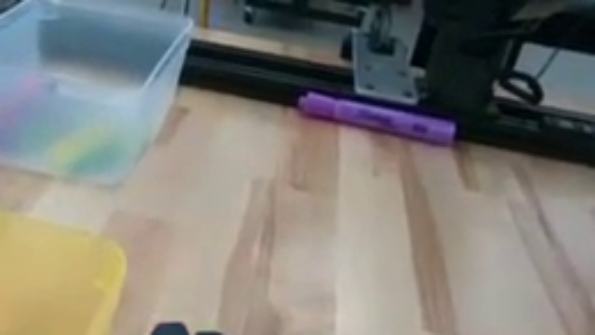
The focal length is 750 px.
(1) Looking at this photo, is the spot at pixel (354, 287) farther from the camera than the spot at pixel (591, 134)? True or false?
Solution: False.
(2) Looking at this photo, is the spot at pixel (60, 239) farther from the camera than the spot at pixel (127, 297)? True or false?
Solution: False.
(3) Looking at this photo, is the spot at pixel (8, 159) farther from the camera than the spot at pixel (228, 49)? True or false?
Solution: False.
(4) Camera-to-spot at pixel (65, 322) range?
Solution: Estimated at 11.4 inches.
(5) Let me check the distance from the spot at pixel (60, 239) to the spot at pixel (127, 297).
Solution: Somewhere around 3.4 inches.
